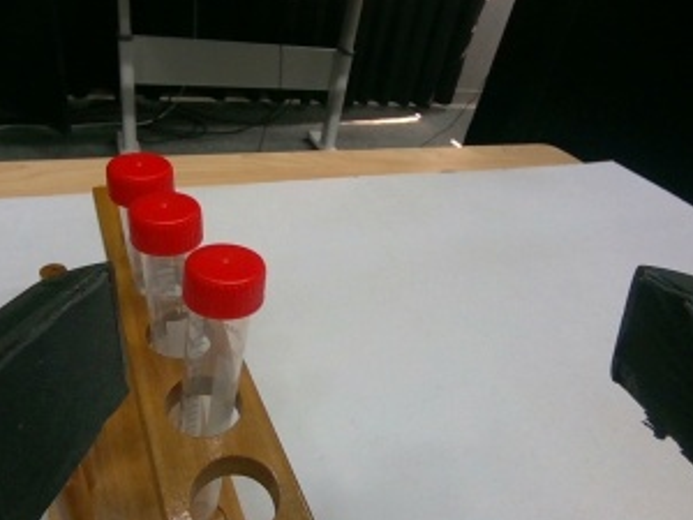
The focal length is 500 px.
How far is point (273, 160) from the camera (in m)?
0.524
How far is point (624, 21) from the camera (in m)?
1.109
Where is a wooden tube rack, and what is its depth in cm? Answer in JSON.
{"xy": [148, 465], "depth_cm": 14.1}
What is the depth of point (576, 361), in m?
0.327
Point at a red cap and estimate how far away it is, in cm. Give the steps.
Pixel: (225, 280)
Edges: (183, 281), (264, 281)
Apparent span = 264 - 183 = 81 px
Physical span ~ 2.0 cm
Distance from the camera = focal length * physical span / apparent span = 500 * 2.0 / 81 = 12.3 cm
